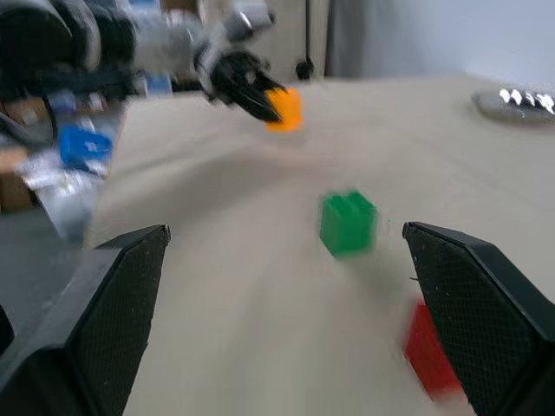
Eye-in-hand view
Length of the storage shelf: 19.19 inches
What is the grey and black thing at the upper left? It's a robot arm with a black gripper.
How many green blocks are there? Just one.
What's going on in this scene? A pale tabletop is seen between two dark gripper jaws, with a few brightly coloured blocks on or above it. Another robot arm reaches in from the upper left, with one block at its gripper. The background is blurry, with assorted clutter beyond the table's left edge.
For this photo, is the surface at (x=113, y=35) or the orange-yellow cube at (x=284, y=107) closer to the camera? the surface at (x=113, y=35)
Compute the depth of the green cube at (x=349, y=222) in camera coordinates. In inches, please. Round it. 10 inches
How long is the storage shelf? The storage shelf is 19.19 inches long.
